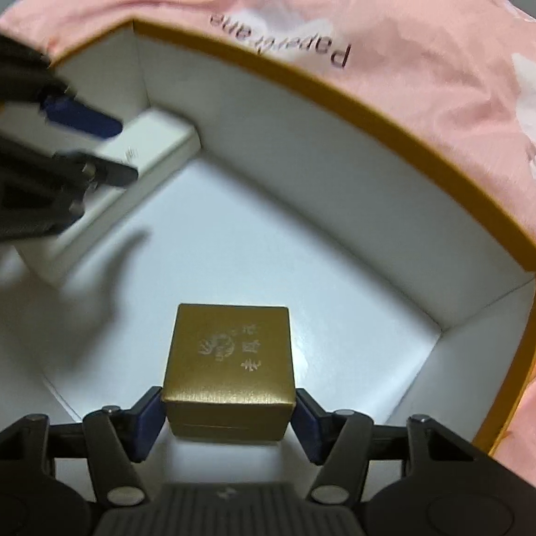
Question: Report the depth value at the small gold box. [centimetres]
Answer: 12.9 cm.

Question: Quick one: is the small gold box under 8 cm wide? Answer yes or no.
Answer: Yes.

